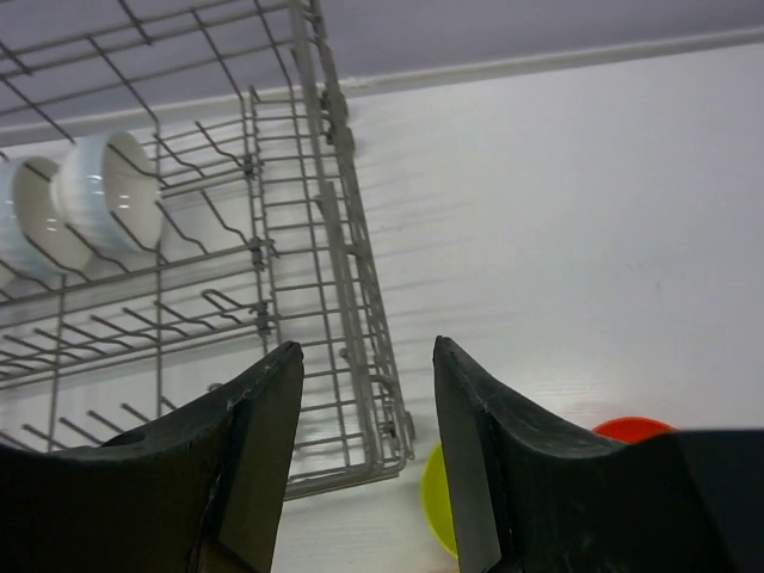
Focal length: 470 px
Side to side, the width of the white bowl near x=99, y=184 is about 10.5 cm.
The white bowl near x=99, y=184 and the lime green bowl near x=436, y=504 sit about 39.2 cm from each other.
